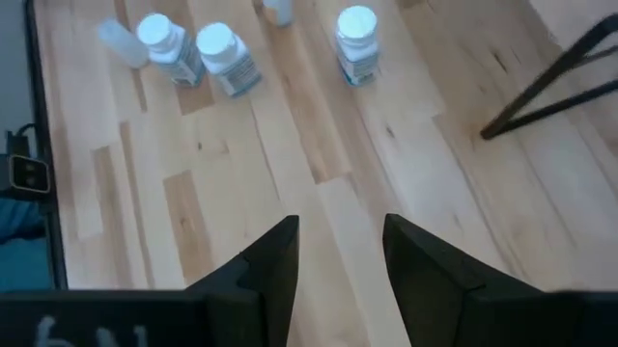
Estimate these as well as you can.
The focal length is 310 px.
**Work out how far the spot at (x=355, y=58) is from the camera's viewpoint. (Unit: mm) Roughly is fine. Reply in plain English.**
326 mm, roughly.

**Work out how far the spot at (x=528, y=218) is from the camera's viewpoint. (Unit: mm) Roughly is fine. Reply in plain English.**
323 mm, roughly.

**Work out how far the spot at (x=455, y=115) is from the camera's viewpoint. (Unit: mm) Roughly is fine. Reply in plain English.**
359 mm, roughly.

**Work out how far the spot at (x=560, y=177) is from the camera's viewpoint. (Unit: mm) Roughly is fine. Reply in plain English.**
329 mm, roughly.

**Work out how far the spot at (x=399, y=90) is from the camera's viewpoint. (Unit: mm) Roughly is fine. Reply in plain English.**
375 mm, roughly.

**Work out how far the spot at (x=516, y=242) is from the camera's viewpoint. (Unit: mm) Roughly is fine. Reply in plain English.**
320 mm, roughly.

